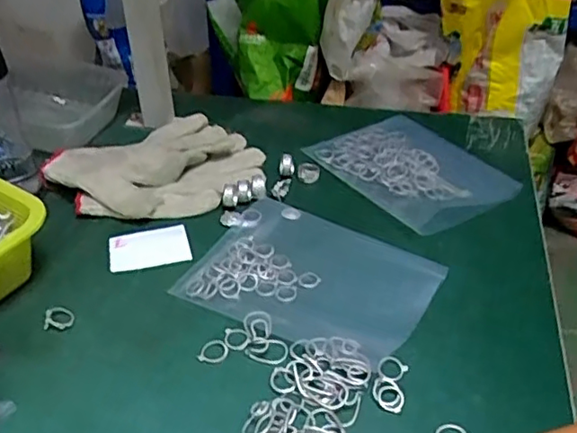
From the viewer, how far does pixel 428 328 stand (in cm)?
47.9

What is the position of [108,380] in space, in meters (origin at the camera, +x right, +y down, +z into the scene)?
(-0.136, 0.124, 0.452)

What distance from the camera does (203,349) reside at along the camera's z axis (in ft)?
1.545

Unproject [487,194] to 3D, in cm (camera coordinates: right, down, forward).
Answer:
(20.1, -2.2, 60.2)

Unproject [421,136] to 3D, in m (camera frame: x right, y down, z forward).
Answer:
(0.159, -0.096, 0.714)

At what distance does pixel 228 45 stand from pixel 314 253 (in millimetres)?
1366

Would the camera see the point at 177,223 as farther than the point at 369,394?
Yes

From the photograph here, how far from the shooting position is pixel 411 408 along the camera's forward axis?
424mm

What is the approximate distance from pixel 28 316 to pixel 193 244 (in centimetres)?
15.6

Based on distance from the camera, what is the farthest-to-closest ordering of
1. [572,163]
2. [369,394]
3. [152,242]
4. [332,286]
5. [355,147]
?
1. [572,163]
2. [355,147]
3. [152,242]
4. [332,286]
5. [369,394]

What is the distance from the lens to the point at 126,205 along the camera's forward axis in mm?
607

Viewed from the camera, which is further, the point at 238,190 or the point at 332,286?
the point at 238,190

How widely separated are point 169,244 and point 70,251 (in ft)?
0.310

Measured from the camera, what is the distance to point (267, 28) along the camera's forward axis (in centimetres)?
176.5

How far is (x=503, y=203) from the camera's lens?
58.8cm

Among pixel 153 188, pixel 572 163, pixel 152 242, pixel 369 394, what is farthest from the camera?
pixel 572 163

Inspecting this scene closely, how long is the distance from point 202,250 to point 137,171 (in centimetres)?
14.0

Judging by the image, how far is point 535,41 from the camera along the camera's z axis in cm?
146.0

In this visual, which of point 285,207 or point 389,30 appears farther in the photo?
point 389,30

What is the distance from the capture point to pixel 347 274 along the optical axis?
52.7 centimetres

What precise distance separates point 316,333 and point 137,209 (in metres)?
0.240

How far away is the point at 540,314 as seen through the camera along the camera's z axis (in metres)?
0.497

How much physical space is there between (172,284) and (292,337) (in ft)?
0.419
